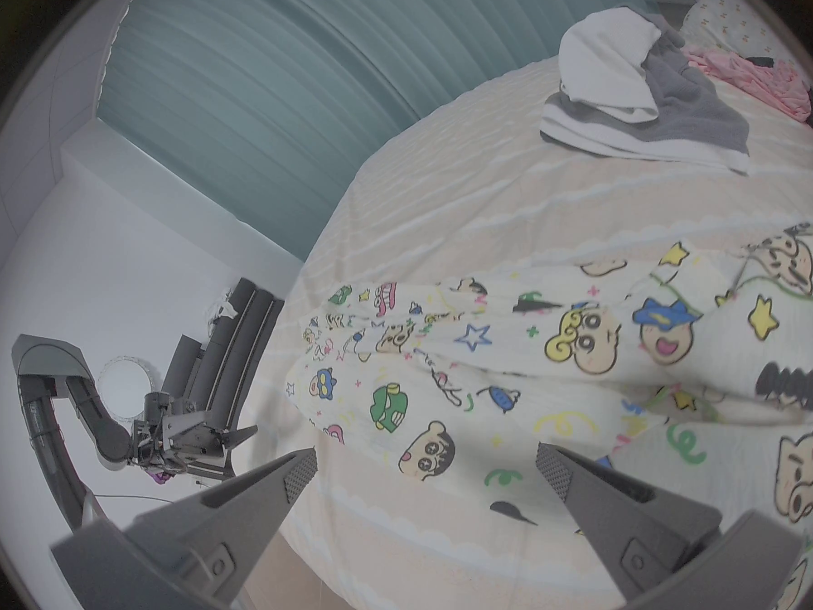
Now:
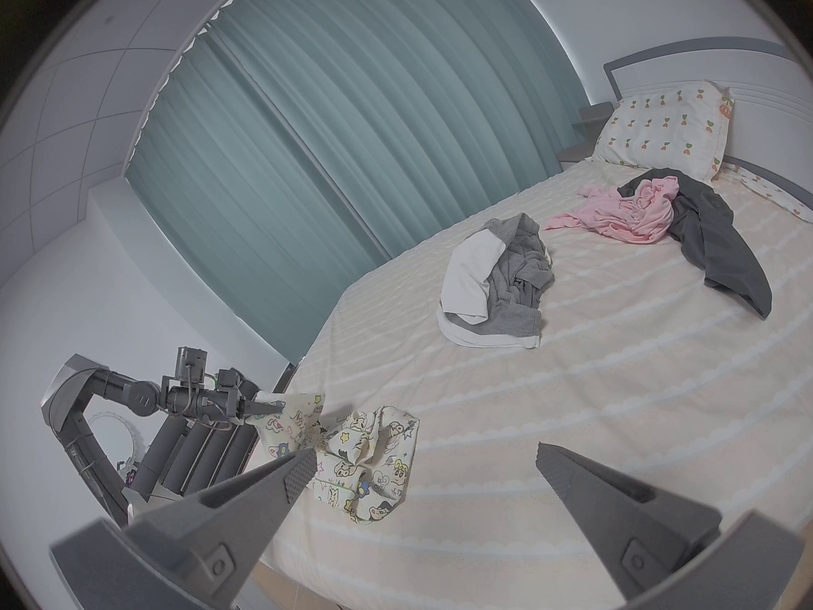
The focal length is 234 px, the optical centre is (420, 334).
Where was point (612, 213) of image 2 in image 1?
out of view
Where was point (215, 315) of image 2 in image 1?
[216, 225]
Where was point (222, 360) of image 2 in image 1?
[231, 273]
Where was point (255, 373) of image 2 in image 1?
[268, 277]
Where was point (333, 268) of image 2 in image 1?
[347, 142]
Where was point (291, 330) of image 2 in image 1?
[300, 225]
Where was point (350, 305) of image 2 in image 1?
[374, 170]
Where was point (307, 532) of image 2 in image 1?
[328, 512]
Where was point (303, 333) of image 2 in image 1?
[318, 229]
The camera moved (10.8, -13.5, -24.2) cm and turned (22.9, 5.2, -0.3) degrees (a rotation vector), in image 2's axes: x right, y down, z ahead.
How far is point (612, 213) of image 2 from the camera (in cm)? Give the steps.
Match in image 1: out of view, so can't triangulate
Depth ~ 41.9 cm
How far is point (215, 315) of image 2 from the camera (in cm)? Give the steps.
Match in image 1: (216, 225)
Lens distortion: too large to triangulate
Depth ~ 178.8 cm
